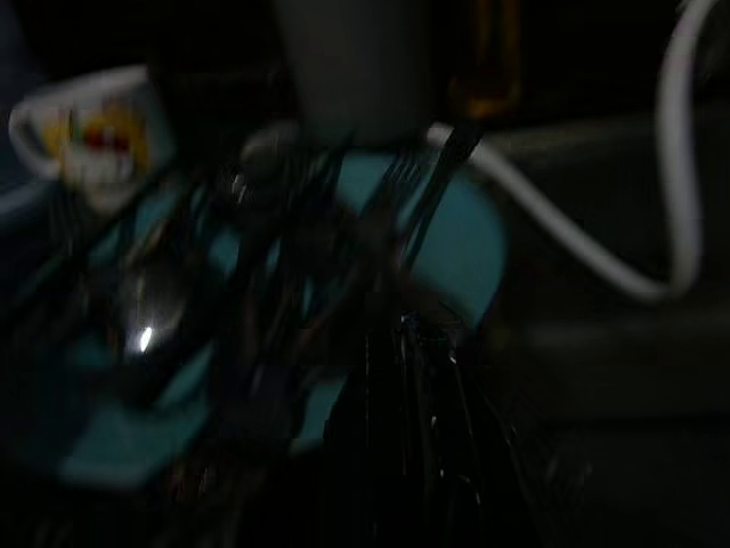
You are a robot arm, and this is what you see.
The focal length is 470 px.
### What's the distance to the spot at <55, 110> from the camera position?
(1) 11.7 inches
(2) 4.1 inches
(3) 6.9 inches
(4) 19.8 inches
1

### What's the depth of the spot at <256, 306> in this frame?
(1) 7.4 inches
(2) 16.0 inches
1

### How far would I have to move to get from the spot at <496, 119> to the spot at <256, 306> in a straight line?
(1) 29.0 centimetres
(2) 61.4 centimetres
1

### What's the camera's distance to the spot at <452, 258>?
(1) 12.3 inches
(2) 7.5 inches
2

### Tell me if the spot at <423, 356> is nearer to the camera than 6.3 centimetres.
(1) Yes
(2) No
2

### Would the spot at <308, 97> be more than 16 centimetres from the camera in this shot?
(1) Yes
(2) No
1

